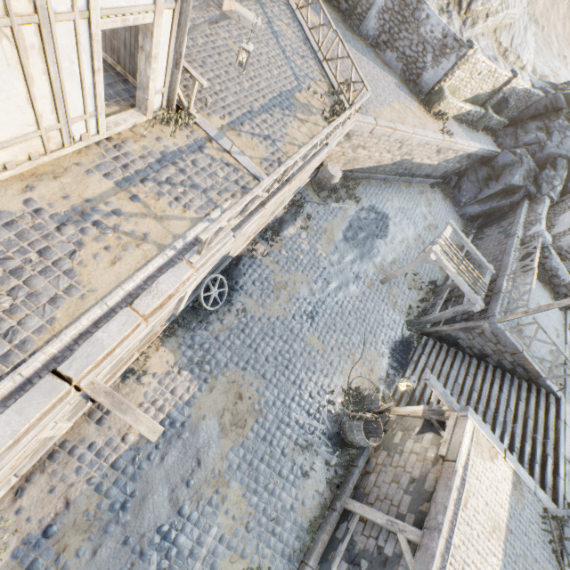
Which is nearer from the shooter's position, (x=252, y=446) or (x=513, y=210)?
(x=252, y=446)

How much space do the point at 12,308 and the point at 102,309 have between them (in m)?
1.21

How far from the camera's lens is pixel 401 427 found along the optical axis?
9828mm

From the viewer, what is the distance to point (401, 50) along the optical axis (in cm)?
1656

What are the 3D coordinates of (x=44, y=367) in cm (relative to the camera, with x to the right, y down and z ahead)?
(-371, 127, 441)

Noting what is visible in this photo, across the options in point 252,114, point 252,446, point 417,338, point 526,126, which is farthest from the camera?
point 526,126

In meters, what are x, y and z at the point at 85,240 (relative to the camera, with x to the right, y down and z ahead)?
(-3.80, -0.84, 5.41)

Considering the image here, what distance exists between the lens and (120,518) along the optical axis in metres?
6.53

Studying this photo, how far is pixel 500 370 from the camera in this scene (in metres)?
12.3

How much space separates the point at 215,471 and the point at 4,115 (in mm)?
8777

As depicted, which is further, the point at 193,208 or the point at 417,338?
the point at 417,338

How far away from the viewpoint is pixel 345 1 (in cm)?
1634

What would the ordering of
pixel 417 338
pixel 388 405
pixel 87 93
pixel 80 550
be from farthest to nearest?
pixel 417 338, pixel 388 405, pixel 80 550, pixel 87 93

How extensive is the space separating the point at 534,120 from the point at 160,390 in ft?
95.9

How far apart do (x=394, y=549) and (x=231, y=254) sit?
926 cm

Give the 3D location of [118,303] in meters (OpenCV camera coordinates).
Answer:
(-3.07, 0.34, 5.24)

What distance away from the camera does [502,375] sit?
12125mm

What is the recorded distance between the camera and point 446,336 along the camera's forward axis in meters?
13.0

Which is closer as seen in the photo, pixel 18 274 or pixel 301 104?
pixel 18 274

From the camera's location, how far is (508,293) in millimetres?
12227

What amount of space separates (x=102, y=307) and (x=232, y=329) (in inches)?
192

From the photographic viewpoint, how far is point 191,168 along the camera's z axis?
23.8ft

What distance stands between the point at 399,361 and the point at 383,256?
546cm
